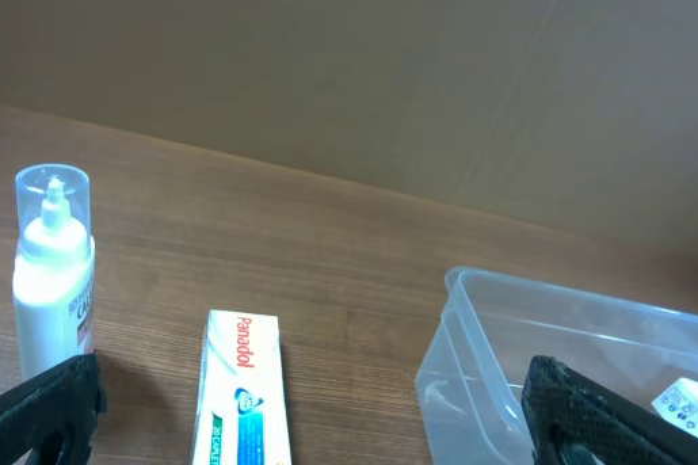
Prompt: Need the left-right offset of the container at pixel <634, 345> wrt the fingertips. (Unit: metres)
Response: right 0.241 metres

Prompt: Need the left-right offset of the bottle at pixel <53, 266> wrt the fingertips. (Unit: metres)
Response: left 0.118 metres

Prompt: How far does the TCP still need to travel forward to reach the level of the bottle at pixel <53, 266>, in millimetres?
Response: 98 millimetres

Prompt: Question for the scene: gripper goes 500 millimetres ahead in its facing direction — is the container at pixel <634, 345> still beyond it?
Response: no

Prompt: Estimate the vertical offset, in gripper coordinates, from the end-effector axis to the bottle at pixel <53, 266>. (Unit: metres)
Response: down 0.033 metres

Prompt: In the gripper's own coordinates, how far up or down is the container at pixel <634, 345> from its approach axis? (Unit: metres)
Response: down 0.156 metres

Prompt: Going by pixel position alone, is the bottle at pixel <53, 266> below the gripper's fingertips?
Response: no

